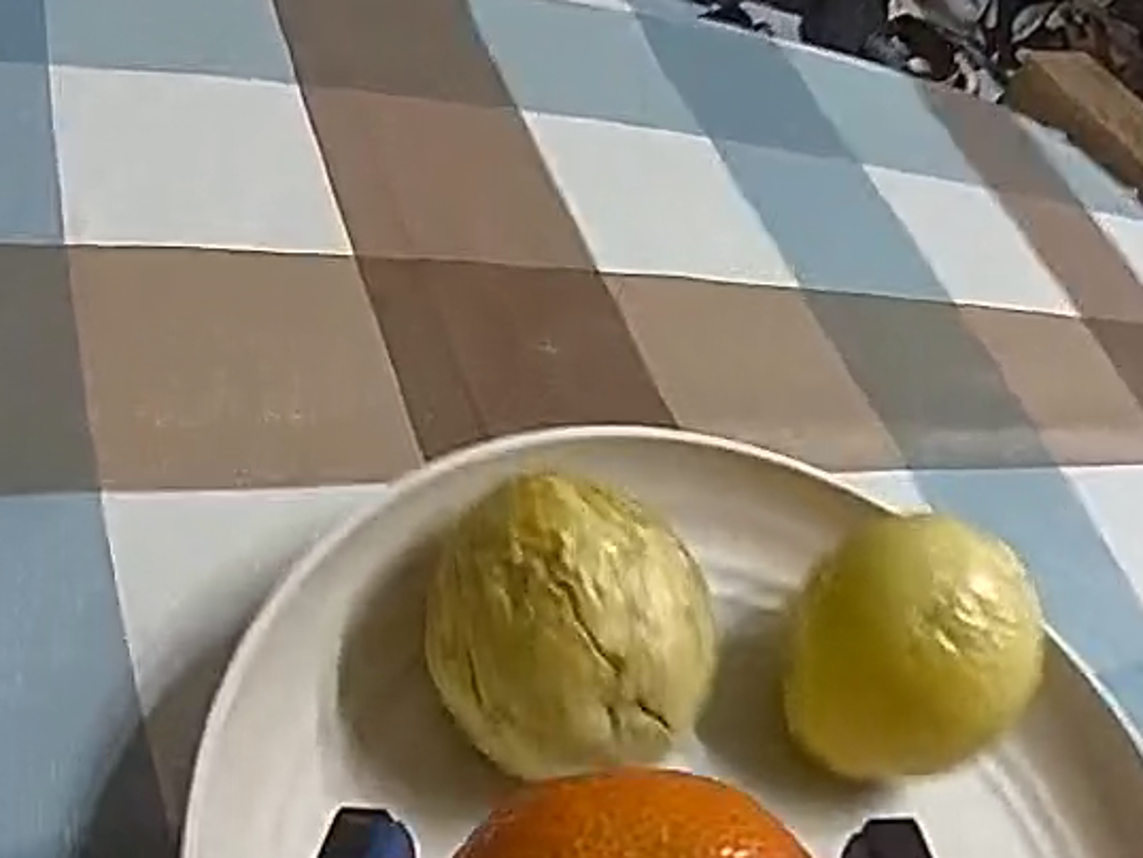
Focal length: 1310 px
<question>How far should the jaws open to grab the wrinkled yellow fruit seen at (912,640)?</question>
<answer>4.7 cm.</answer>
